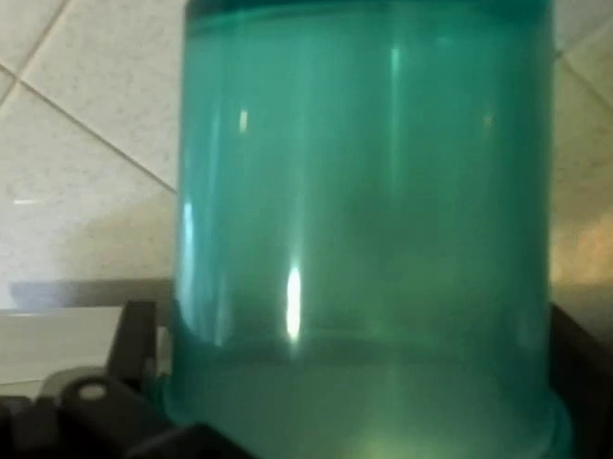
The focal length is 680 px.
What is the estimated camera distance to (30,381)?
20.8 cm

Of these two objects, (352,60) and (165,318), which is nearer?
(352,60)

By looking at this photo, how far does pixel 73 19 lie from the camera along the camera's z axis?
0.188 metres

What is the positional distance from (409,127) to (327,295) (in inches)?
1.29

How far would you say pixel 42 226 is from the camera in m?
0.236

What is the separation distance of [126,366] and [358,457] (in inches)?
1.82

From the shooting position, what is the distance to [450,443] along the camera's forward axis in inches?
5.04

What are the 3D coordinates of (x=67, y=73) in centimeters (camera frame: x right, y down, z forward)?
(-7.2, -4.7, 19.8)

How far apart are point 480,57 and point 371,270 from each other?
1.64 inches

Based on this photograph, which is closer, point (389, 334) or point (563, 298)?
point (389, 334)

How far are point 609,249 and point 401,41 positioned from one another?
143mm

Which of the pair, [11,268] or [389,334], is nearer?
[389,334]

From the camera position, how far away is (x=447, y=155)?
0.125m

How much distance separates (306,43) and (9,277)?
18.2 cm

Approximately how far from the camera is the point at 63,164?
219mm

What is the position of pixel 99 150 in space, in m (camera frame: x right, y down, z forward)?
(-0.067, -0.026, 0.215)

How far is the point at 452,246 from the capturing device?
0.126 meters

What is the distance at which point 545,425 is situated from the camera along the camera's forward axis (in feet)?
0.460

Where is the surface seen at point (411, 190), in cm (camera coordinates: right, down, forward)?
(1.8, -0.7, 12.4)

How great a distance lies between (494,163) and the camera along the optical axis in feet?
0.421

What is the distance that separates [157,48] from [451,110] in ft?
0.333
